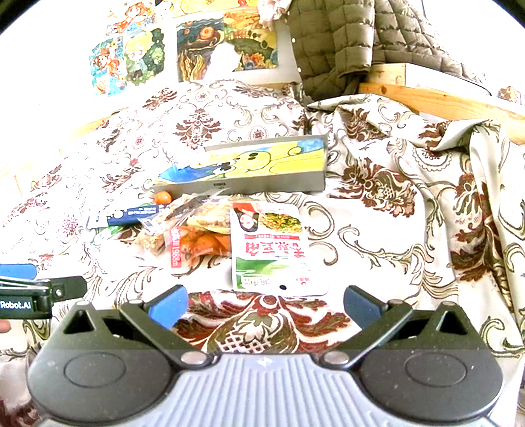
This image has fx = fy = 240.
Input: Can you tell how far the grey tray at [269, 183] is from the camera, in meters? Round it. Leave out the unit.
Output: 0.40
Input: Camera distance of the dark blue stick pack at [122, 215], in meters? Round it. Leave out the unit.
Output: 0.37
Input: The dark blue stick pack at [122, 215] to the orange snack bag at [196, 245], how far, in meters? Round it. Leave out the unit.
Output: 0.18
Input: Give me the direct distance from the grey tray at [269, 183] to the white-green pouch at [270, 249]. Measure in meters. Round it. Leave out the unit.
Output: 0.16
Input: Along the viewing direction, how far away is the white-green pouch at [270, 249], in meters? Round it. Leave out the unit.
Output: 0.28
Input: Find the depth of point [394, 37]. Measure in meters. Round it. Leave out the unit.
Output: 0.56
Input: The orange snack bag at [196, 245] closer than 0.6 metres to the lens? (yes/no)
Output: Yes
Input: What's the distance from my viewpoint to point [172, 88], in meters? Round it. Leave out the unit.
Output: 0.86
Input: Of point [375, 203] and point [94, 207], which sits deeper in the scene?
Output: point [94, 207]
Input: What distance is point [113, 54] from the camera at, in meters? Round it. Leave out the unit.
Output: 0.92
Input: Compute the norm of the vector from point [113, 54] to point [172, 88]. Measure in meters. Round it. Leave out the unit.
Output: 0.62
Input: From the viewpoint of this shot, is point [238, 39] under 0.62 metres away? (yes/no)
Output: No
